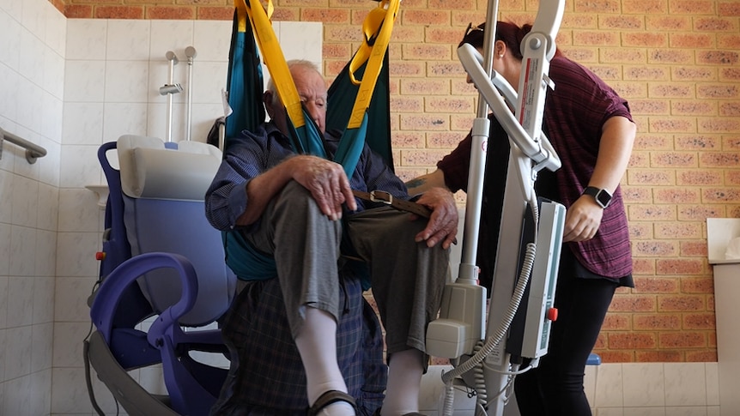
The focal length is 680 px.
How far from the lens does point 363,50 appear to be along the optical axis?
1884 millimetres

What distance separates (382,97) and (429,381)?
77.0 inches

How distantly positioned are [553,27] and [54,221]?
280cm

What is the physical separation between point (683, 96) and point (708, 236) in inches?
30.6

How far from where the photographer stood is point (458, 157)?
2.20 meters

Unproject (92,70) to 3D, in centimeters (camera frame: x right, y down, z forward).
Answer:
(-146, -72, 357)

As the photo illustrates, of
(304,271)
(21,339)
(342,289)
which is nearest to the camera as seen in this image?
(304,271)

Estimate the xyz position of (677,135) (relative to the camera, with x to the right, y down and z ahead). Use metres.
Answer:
(1.69, -0.40, 3.72)

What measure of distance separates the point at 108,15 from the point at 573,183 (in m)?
2.81

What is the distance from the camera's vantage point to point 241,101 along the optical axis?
1771 mm

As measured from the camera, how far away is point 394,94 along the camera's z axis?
3625 millimetres

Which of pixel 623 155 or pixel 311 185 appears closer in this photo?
pixel 311 185

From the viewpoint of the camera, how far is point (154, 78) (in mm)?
3568

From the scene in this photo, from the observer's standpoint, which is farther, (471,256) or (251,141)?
(251,141)

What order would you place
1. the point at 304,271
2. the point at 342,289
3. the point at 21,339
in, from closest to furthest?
1. the point at 304,271
2. the point at 342,289
3. the point at 21,339

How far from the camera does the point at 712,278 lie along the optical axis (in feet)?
12.0

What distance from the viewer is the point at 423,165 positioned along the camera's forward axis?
359 centimetres

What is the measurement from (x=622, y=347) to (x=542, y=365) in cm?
199

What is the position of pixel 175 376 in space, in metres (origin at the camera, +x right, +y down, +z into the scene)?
(-0.52, 0.45, 1.81)

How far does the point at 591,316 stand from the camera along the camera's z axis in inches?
68.7

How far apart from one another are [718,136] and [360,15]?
2.07 meters

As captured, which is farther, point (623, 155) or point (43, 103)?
point (43, 103)

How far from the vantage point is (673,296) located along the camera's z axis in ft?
11.9
